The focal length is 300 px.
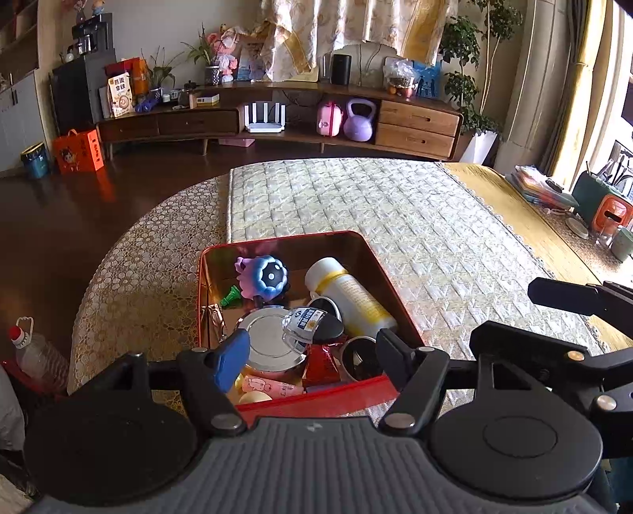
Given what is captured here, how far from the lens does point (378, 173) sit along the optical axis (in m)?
0.611

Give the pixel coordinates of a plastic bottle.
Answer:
[33,351]

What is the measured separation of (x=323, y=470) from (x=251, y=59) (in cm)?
210.5

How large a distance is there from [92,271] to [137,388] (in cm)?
130.4

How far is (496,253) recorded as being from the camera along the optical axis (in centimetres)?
43.3

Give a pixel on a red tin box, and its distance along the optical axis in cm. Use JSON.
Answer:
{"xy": [373, 274], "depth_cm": 31.3}

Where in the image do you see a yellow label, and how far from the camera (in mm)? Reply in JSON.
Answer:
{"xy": [348, 295], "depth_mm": 279}

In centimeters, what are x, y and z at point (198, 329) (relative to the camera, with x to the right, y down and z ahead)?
(-9.4, 5.5, 22.7)

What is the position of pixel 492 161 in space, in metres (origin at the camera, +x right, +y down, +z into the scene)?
(1.279, -0.725, 1.742)

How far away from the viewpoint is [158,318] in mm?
306

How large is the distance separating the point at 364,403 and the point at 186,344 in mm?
189

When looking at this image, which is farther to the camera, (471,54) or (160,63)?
(160,63)

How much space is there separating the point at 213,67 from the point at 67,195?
1291 mm

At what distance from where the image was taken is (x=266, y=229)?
1.428 ft

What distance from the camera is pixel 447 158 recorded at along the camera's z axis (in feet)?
5.401

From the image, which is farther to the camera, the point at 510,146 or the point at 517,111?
the point at 510,146

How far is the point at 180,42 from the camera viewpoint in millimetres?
1477

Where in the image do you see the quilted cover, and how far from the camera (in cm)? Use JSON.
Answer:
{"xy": [356, 197], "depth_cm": 52.2}

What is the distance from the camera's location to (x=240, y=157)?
5.821 feet

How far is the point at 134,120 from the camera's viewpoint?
5.161 ft

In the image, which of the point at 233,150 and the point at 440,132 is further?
the point at 233,150

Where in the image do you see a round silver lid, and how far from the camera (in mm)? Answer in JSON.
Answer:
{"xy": [269, 339], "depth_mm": 260}
